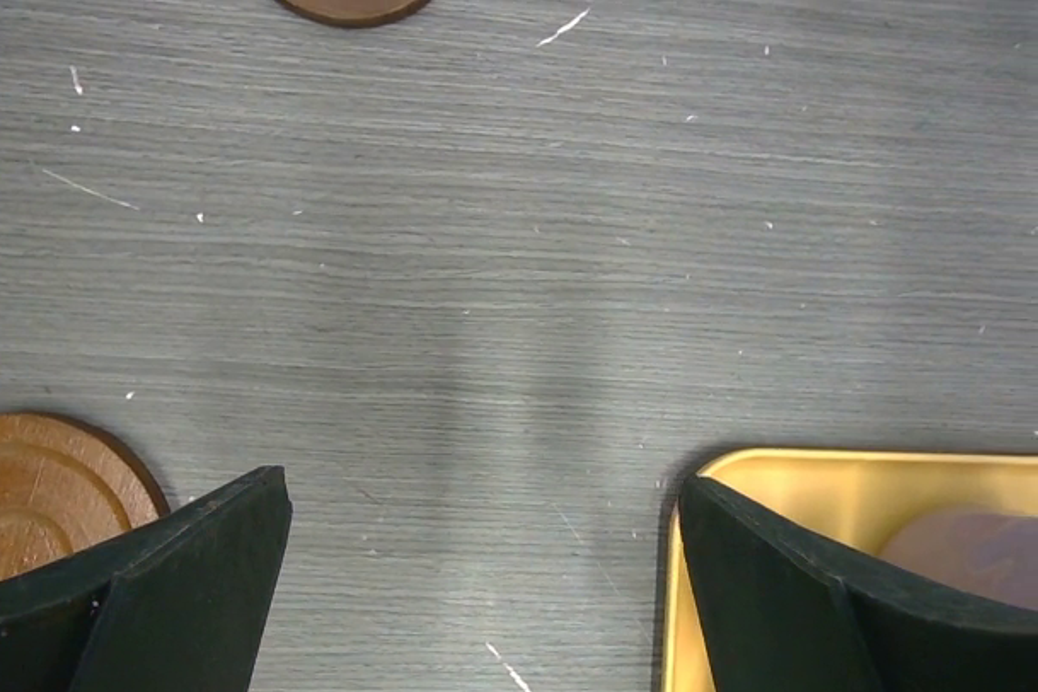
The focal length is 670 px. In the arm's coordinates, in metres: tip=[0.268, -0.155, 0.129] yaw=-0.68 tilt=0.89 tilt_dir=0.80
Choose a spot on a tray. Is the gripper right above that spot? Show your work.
Tray: at (854, 498)
Spot straight below the gripper: (454, 452)
Offset right in the image: about 0.164 m
Offset up in the image: about -0.019 m
Image right, in the arm's axes = (cos(yaw), sin(yaw)) = (cos(-0.68), sin(-0.68)) = (0.778, -0.629)
Image up, in the arm's axes = (-sin(yaw), cos(yaw)) = (0.629, 0.778)
Move = offset right * image right + offset up * image up = 0.164 * (0.778, -0.629) + (-0.019) * (0.629, 0.778) = (0.116, -0.118) m
Target = tip + move = (0.268, -0.155) + (0.116, -0.118) = (0.384, -0.273) m
Length of the move = sqrt(0.116^2 + (-0.118)^2) = 0.165 m
Lined up (within 0.02 m)? 0.165 >= 0.02, so no
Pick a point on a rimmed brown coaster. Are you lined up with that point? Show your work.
Rimmed brown coaster: at (43, 490)
Spot straight below the gripper: (454, 452)
Offset right in the image: about -0.152 m
Offset up in the image: about -0.014 m
Image right, in the arm's axes = (cos(yaw), sin(yaw)) = (cos(-0.68), sin(-0.68)) = (0.778, -0.629)
Image up, in the arm's axes = (-sin(yaw), cos(yaw)) = (0.629, 0.778)
Move = offset right * image right + offset up * image up = -0.152 * (0.778, -0.629) + (-0.014) * (0.629, 0.778) = (-0.127, 0.085) m
Target = tip + move = (0.268, -0.155) + (-0.127, 0.085) = (0.141, -0.070) m
Length of the move = sqrt((-0.127)^2 + 0.085^2) = 0.153 m
Lined up (within 0.02 m)? 0.153 >= 0.02, so no
